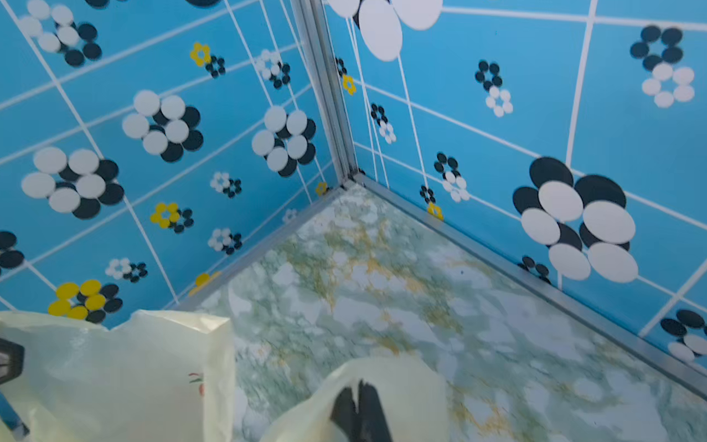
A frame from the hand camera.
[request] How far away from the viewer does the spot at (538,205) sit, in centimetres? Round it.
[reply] 51 centimetres
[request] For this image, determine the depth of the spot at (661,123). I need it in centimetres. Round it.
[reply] 34 centimetres
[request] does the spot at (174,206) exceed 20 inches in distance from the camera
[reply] yes
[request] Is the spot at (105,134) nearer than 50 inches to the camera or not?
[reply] yes
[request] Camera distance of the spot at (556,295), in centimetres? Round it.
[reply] 54 centimetres
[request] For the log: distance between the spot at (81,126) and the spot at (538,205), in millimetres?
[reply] 636 millimetres
